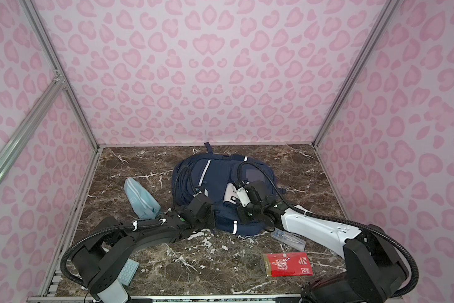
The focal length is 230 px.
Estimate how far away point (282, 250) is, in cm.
87.6
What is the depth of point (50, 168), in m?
0.915
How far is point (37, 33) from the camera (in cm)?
80.8
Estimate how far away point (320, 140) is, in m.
1.221
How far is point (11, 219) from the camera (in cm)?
72.5
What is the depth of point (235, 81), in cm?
99.6
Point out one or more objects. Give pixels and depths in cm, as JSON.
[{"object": "aluminium diagonal frame bar", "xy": [57, 82], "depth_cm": 91.3}, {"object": "red card box", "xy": [276, 265], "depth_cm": 83.5}]
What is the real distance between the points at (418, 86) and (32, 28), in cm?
127.0
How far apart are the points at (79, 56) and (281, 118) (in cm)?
93.5
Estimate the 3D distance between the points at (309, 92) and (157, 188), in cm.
80.7
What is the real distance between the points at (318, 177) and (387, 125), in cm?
35.2
